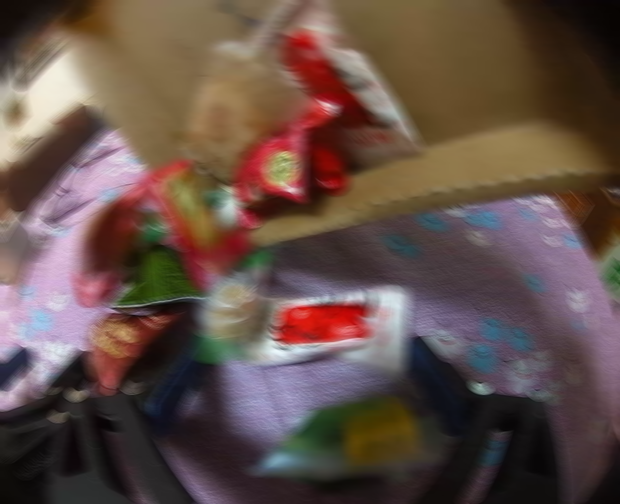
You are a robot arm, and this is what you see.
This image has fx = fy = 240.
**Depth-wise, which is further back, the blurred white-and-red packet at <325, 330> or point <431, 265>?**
The more distant is point <431, 265>.

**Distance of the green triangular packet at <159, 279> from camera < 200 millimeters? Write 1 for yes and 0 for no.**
1

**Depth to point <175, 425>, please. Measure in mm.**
Around 85 millimeters.

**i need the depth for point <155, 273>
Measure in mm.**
I'd estimate 100 millimeters.

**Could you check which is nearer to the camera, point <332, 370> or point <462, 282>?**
Looks like point <332, 370>.

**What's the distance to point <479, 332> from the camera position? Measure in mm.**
I'd estimate 112 millimeters.

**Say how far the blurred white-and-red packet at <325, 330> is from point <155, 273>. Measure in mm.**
I'd say 86 millimeters.

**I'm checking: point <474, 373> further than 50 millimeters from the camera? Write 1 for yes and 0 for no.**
1

